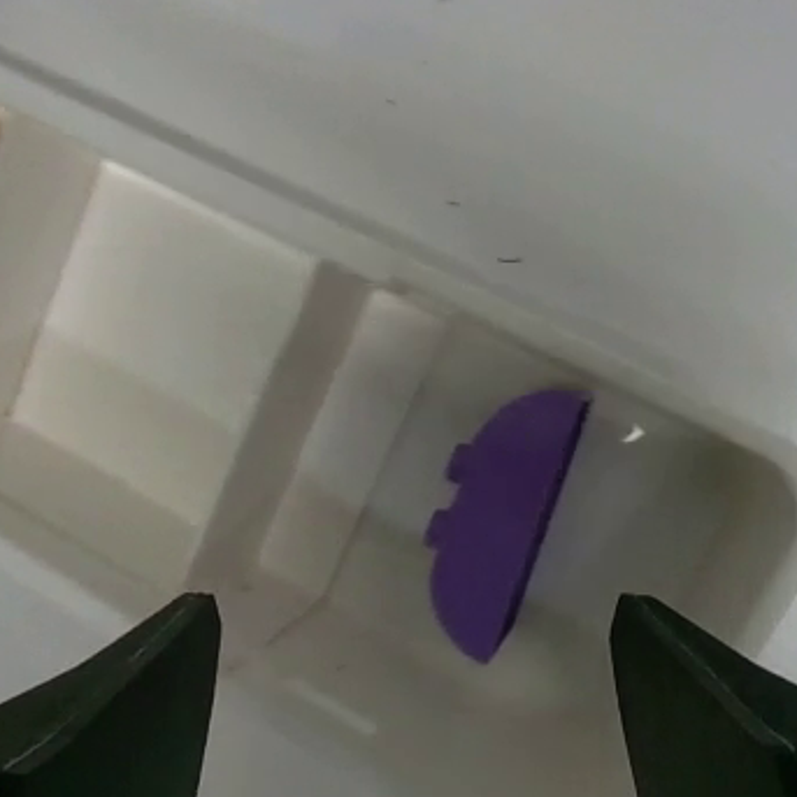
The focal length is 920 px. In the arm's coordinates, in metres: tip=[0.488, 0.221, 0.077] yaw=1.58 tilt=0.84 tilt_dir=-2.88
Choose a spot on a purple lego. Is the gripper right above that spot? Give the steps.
Purple lego: pixel (510, 470)
Going straight down, the gripper lands at: (478, 570)
Offset right in the image ≈ 0.006 m
Offset up in the image ≈ 0.021 m
Image right, in the arm's axes = (cos(yaw), sin(yaw)) = (cos(1.58), sin(1.58)) = (-0.009, 1.000)
Image up, in the arm's axes = (-sin(yaw), cos(yaw)) = (-1.000, -0.009)
Move = offset right · image right + offset up · image up = 0.006 · (-0.009, 1.000) + 0.021 · (-1.000, -0.009) = (-0.021, 0.006) m
Target = tip + move = (0.488, 0.221) + (-0.021, 0.006) = (0.467, 0.227) m
Distance to move = √((-0.021)² + 0.006²) = 0.022 m
Lined up (within 0.02 m)? 0.022 ≥ 0.02, so no
